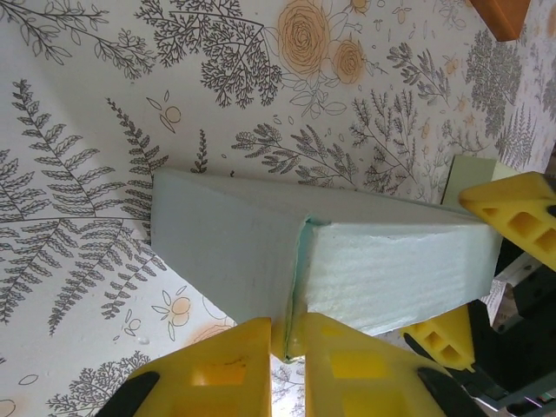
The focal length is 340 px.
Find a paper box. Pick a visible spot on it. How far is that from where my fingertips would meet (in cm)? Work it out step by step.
Where the fingertips would meet: pixel (287, 332), depth ≈ 9.4 cm
Paper box: pixel (276, 251), depth ≈ 9.4 cm
Forward = object depth − fingertip depth = 9.4 − 9.4 = 0.0 cm
Right of the fingertips ≈ -0.3 cm
Down from the fingertips ≈ -2.3 cm
Distance = √(forward² + right² + down²) = √(0.0² + (-0.3)² + (-2.3)²) = 2.3 cm
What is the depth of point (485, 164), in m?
0.327
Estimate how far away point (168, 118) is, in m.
0.156
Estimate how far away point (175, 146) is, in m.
0.161
